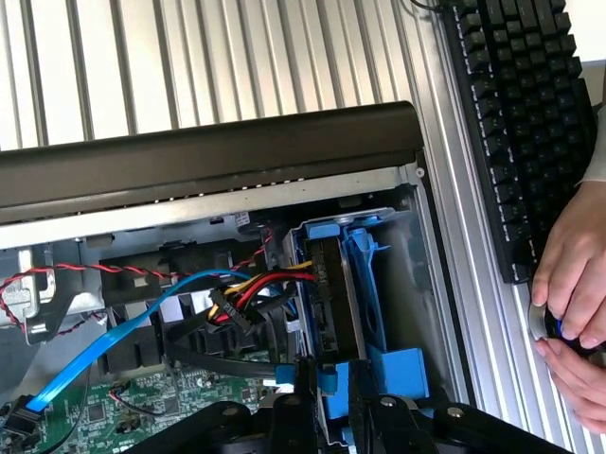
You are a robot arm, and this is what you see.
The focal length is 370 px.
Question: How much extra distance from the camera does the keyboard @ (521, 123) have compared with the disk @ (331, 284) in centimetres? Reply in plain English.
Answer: Depth difference is 15.7 cm.

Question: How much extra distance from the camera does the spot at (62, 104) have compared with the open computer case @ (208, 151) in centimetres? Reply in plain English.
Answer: Depth difference is 16.4 cm.

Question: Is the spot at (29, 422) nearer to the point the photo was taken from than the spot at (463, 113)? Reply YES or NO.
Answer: YES

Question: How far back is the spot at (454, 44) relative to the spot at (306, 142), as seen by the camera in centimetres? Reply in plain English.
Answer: About 19.4 cm.

